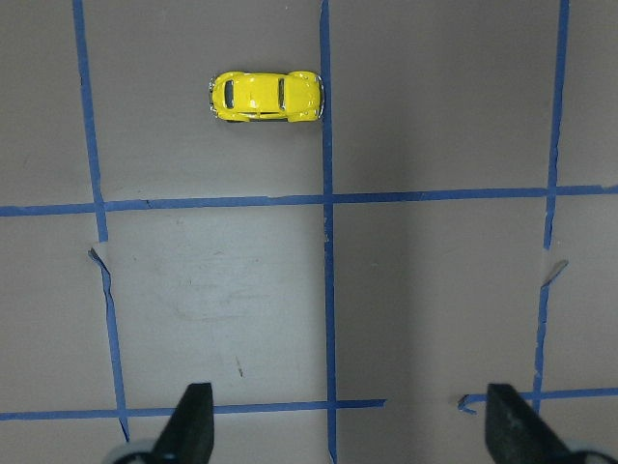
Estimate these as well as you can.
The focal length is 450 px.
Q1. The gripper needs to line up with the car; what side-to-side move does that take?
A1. left: 0.078 m

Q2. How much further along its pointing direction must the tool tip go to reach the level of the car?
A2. ~0.291 m

